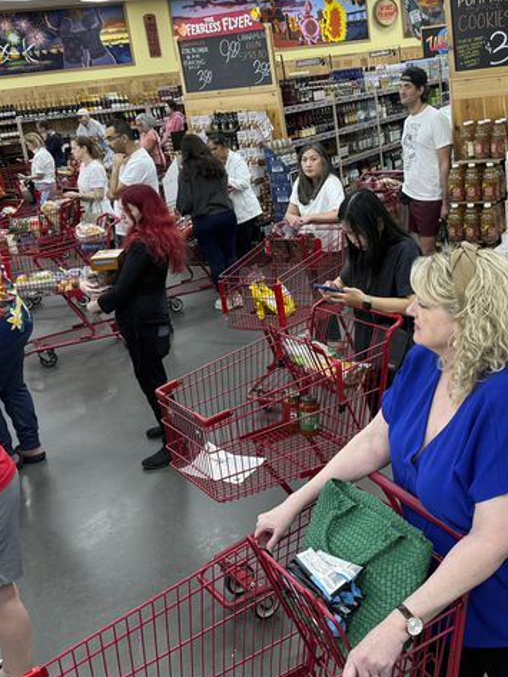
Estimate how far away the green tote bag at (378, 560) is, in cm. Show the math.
Edges: (321, 490), (415, 591)
Physical span ≈ 30.4 cm
Span in pixels = sqrt((415 - 321)^2 + (591 - 490)^2) = 138 px
Focal length ≈ 790 px
Distance = focal length * physical span / span in pixels = 790 * 30.4 / 138 = 174.0 cm
